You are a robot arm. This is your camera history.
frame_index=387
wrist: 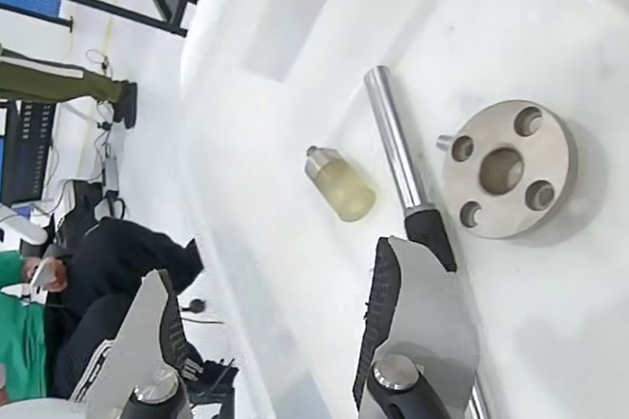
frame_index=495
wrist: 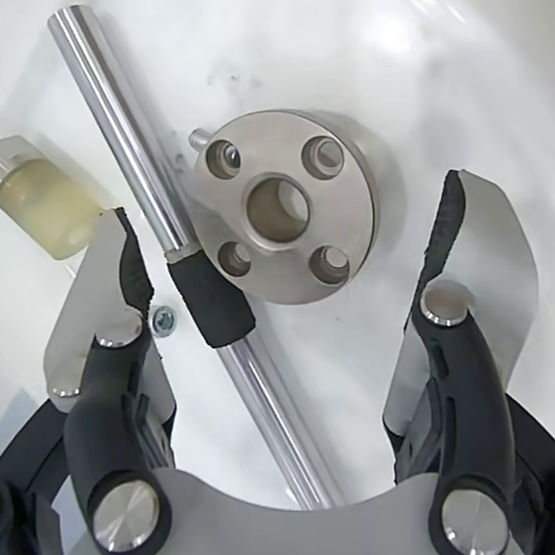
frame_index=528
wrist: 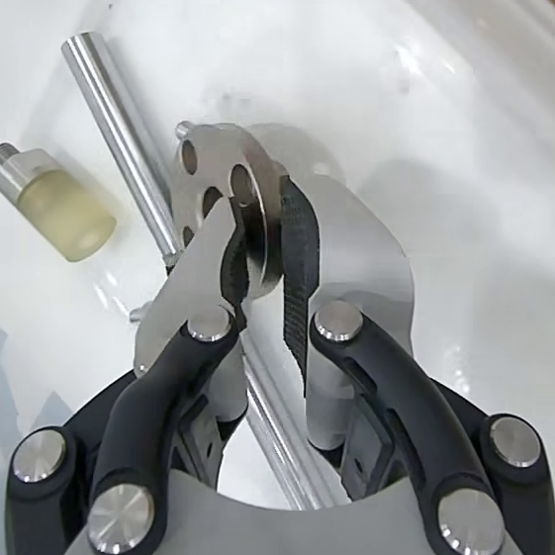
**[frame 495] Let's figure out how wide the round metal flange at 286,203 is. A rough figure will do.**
6 cm

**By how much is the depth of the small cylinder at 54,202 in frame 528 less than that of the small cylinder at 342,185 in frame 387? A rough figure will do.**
8 cm

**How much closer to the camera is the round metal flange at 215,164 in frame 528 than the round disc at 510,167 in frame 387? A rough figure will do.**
7 cm

